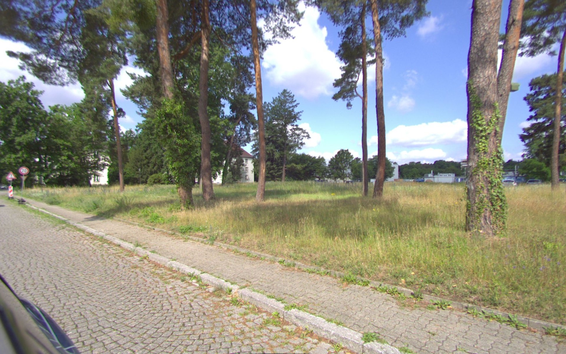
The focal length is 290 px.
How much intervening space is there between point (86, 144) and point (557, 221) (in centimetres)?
6939

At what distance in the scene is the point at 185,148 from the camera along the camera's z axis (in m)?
11.8

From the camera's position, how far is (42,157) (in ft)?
163

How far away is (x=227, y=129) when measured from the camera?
49571mm

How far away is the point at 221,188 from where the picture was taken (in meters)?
42.7

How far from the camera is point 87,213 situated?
14.8 metres

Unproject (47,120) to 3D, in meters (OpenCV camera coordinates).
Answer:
(-36.63, -8.56, 46.65)

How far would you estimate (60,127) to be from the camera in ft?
179

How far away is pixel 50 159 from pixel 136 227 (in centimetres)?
5130

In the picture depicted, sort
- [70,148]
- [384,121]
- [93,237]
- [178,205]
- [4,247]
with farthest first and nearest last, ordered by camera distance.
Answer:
[70,148] > [384,121] > [178,205] > [93,237] > [4,247]

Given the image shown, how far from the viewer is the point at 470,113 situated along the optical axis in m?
5.45

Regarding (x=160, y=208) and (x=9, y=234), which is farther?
(x=160, y=208)

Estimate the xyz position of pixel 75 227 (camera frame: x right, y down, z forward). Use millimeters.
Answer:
(-7440, 1827, 10772)

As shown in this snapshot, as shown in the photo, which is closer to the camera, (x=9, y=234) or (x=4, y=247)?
(x=4, y=247)

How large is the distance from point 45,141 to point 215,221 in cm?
5392

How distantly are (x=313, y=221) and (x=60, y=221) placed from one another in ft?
36.5

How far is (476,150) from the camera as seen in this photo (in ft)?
17.8

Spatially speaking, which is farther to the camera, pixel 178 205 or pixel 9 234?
pixel 178 205

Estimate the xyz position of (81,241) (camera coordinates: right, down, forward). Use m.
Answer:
(-5.41, 1.74, 8.08)

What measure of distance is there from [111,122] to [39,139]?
1762cm

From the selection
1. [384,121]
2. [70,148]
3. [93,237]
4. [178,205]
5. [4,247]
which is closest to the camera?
[4,247]

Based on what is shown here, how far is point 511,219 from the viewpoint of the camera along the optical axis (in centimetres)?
528

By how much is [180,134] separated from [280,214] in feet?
17.2
